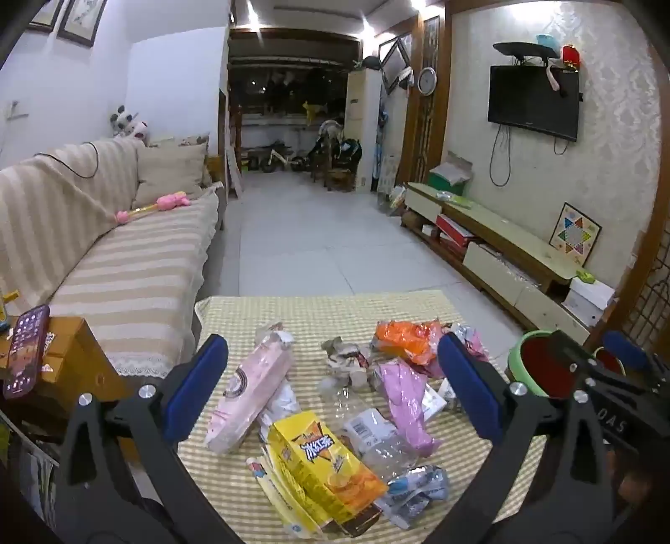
Operator: What's nearer the camera in this picture, point (506, 306) or point (334, 206)?
Robot: point (506, 306)
Operator: Which one is more in the foreground, point (289, 42) or point (420, 121)?
Robot: point (420, 121)
Operator: Taking depth into account, what's the distance between point (506, 306) and point (191, 225) in meters? Round it. Leave out the unit.
Robot: 1.6
Operator: Which lies at the greater depth: point (355, 87) or point (453, 411)?
Robot: point (355, 87)
Operator: the depth at point (191, 225) in meters? Round it. Leave out the unit.
Robot: 1.0
